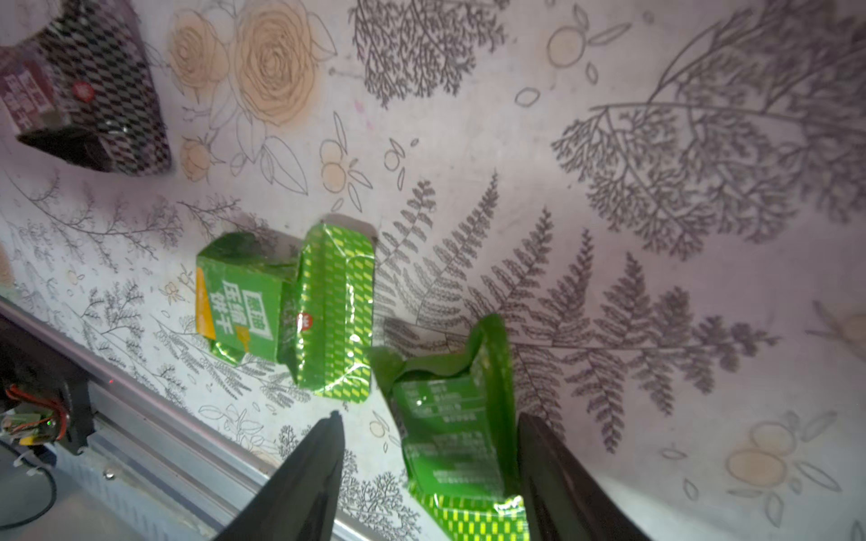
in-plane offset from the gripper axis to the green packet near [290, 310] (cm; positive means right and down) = (-5.3, -2.2)
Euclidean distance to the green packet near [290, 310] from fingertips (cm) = 6.6
